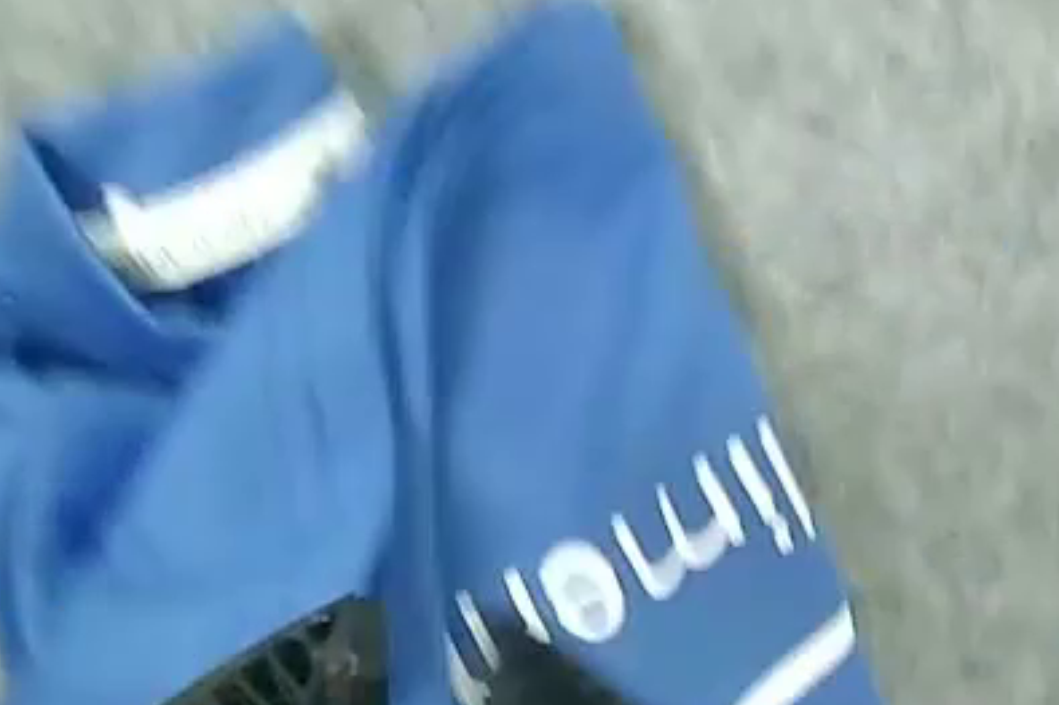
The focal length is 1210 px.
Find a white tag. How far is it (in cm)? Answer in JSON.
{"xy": [231, 213], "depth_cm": 17.8}
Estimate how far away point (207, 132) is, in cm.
17.7
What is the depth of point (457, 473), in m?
0.18
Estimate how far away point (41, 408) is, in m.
0.17
